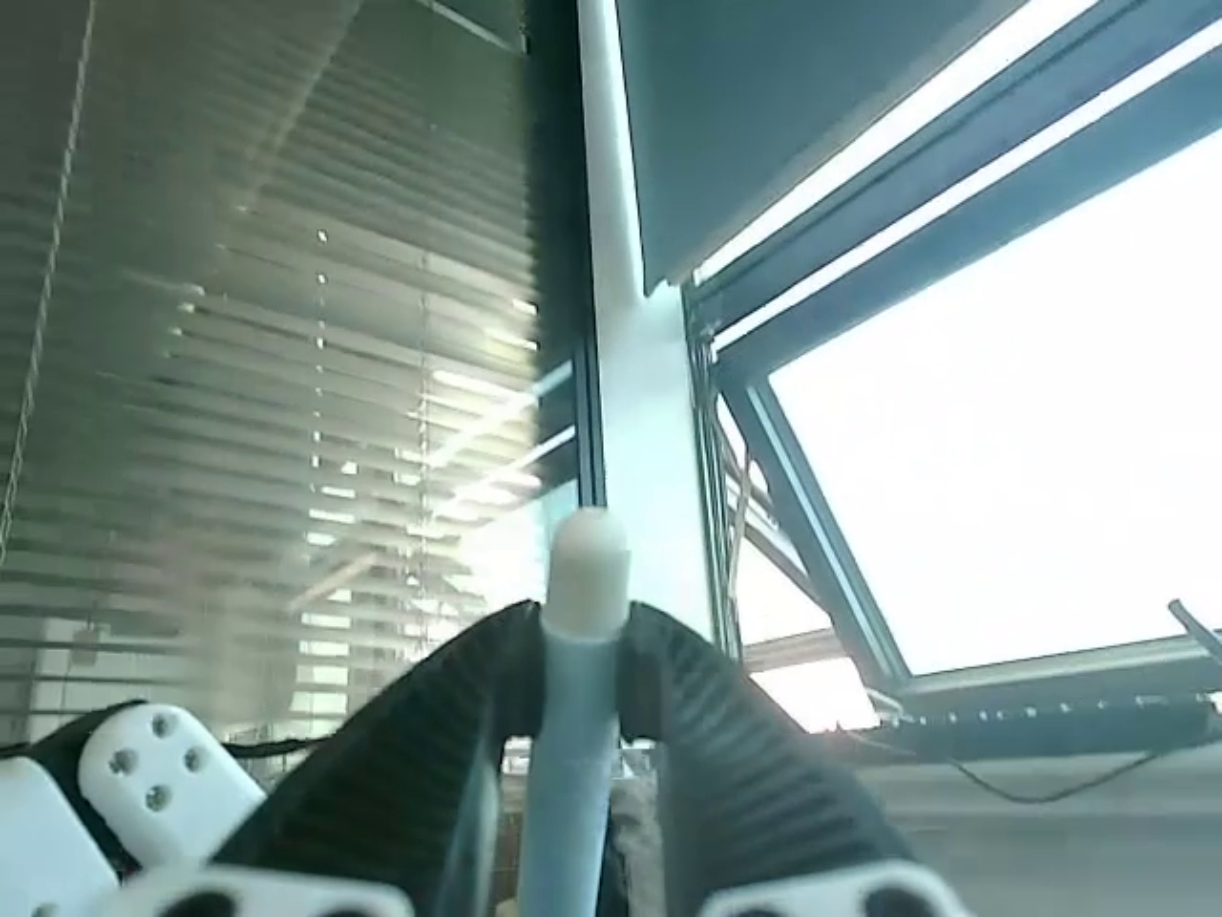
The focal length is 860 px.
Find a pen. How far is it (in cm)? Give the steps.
Position in the image: (583, 564)
Opposite edges: (542, 710), (618, 717)
Size in the image = sqrt((618 - 542)**2 + (717 - 710)**2) = 76 px
Physical size ~ 1.1 cm
Distance = focal length * physical size / size in the image = 860 * 1.1 / 76 = 12.4 cm
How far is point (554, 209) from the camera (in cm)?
101.0
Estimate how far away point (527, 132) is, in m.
1.022
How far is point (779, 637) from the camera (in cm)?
133.4
